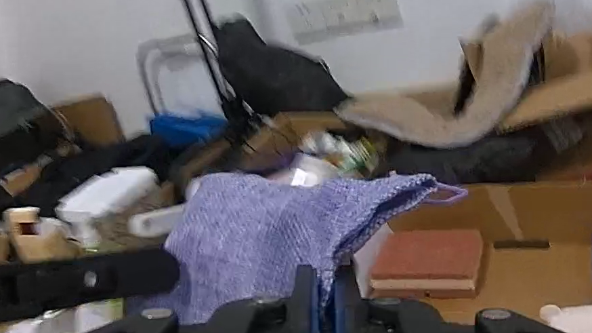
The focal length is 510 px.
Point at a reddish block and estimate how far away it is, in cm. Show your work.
Pixel: (427, 259)
Opposite edges: (374, 263), (482, 263)
Size in the image = 482 − 374 = 108 px
Actual size ≈ 10.4 cm
Depth = focal length × actual size / size in the image = 510 × 10.4 / 108 = 49.1 cm
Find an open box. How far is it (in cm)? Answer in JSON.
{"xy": [559, 211], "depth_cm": 45.3}
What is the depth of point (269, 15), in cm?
113.1
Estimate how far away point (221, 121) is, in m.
1.243
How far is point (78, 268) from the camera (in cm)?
13.0
